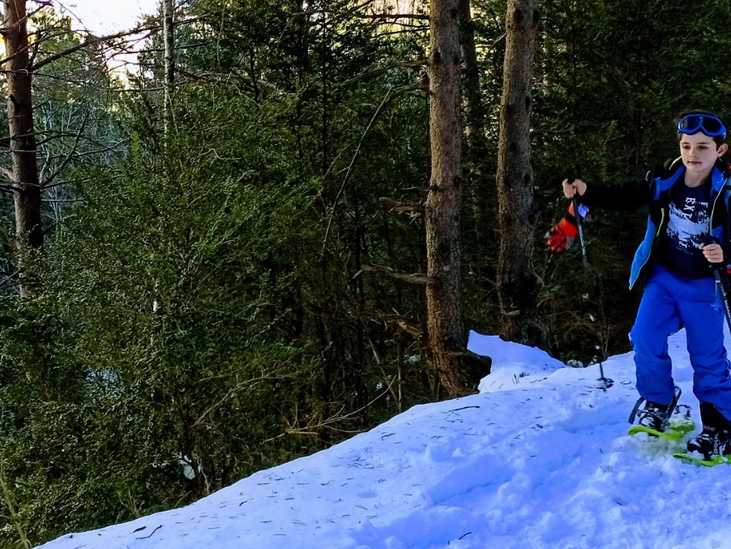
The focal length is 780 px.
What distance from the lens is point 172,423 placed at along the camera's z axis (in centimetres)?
649

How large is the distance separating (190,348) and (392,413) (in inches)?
213

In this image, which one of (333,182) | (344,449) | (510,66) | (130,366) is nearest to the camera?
(344,449)

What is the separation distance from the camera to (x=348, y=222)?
11.2 metres

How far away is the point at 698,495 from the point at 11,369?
229 inches

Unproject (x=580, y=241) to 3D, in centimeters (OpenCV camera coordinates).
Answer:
(137, -24, 542)

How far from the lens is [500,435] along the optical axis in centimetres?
496

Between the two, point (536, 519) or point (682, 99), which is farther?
point (682, 99)

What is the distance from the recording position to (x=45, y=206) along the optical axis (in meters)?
28.3

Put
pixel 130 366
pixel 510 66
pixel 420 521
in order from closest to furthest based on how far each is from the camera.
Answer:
pixel 420 521 < pixel 130 366 < pixel 510 66

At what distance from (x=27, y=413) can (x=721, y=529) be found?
5724 mm

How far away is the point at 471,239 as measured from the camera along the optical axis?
473 inches

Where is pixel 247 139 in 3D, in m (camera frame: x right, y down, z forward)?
(-1.28, -1.46, 8.14)

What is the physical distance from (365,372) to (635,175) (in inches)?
191

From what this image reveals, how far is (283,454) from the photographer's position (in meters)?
7.69

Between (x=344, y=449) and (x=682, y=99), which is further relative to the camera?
(x=682, y=99)

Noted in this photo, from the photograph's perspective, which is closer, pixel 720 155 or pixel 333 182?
pixel 720 155

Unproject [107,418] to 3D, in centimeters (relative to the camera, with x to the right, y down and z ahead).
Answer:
(-220, 122, 643)

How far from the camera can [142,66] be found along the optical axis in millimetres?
9061

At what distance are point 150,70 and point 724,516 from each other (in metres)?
8.57

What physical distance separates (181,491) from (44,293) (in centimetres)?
219

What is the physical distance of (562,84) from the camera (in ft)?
38.2

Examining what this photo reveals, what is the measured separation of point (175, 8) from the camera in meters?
8.99
